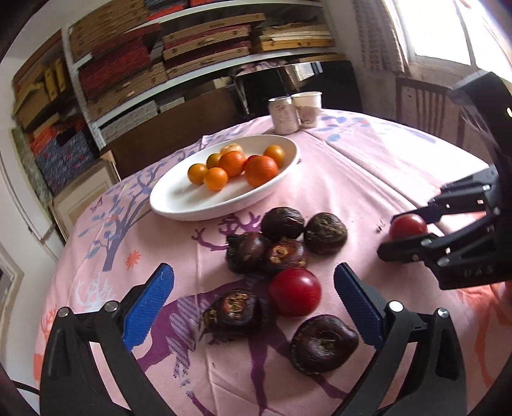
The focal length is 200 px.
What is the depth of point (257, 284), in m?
0.169
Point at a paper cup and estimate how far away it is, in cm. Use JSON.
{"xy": [308, 103], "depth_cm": 40.1}
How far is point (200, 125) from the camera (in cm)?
108.4
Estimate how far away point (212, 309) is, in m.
0.136
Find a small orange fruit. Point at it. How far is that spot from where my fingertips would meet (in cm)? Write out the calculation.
Where the fingertips would meet: pixel (253, 261), depth ≈ 13.1 cm
Small orange fruit: pixel (196, 172), depth ≈ 32.1 cm
Forward = object depth − fingertip depth = 32.1 − 13.1 = 19.0 cm
Right of the fingertips ≈ -9.7 cm
Down from the fingertips ≈ -9.9 cm
Total distance = √(forward² + right² + down²) = √(19.0² + (-9.7)² + (-9.9)²) = 23.5 cm
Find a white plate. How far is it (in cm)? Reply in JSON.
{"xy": [175, 198], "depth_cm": 32.0}
